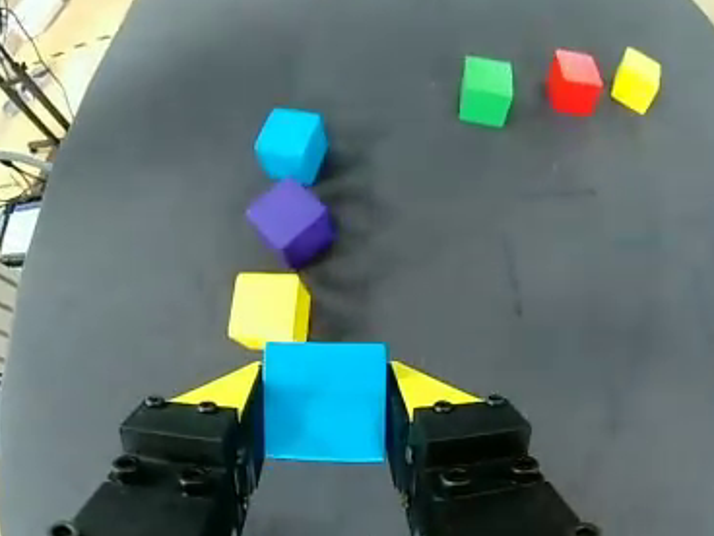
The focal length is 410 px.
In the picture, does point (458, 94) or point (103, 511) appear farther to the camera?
point (458, 94)

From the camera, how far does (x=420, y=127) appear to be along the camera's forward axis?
0.24m

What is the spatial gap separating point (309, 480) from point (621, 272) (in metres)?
0.20

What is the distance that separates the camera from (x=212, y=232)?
230 mm

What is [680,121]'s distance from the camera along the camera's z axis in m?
0.23

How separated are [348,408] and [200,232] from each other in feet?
0.56

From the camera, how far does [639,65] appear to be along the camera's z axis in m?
0.21

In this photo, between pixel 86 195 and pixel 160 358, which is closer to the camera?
pixel 160 358

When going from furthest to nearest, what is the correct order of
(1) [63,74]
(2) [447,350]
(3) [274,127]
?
(1) [63,74]
(3) [274,127]
(2) [447,350]

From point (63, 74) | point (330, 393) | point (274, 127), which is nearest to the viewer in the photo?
point (330, 393)

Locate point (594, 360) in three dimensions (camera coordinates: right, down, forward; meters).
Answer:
(0.123, 0.051, 0.185)

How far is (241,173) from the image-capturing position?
244mm

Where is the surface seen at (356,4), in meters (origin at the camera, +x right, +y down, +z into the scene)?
(0.001, -0.222, 0.297)

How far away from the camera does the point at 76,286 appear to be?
0.23m

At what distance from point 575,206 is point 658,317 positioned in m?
0.08

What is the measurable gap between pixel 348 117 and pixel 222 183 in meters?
0.09

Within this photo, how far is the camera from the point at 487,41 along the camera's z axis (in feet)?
0.88

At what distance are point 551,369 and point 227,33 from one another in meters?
0.35

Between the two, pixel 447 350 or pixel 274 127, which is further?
pixel 274 127

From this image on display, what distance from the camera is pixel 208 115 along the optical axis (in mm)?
265

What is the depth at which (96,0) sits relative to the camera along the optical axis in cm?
176.4

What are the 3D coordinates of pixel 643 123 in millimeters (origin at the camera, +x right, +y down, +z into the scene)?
(211, -97, 232)

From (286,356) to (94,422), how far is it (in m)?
0.18
